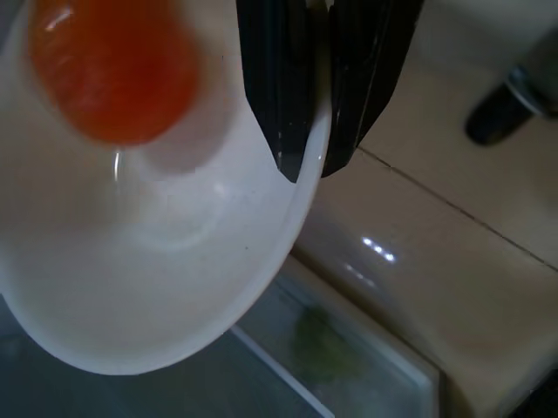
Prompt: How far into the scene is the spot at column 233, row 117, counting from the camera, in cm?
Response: about 13.3 centimetres

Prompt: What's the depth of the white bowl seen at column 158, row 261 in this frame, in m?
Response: about 0.143 metres

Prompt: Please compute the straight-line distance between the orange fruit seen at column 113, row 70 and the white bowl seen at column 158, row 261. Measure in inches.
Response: about 2.9 inches

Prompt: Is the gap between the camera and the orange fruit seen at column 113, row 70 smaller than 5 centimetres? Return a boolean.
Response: false

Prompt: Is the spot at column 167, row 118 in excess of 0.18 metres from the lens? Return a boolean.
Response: false

